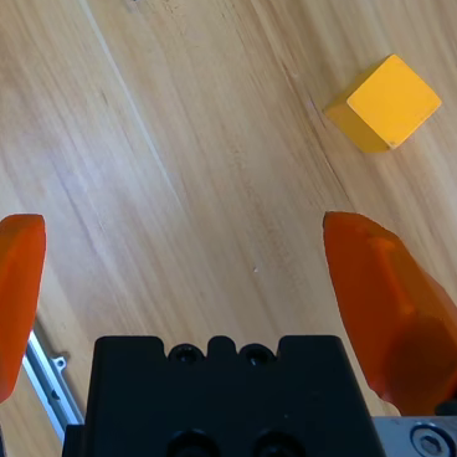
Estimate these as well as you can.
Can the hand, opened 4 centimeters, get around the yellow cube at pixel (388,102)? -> no
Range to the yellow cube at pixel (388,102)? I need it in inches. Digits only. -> 10.4
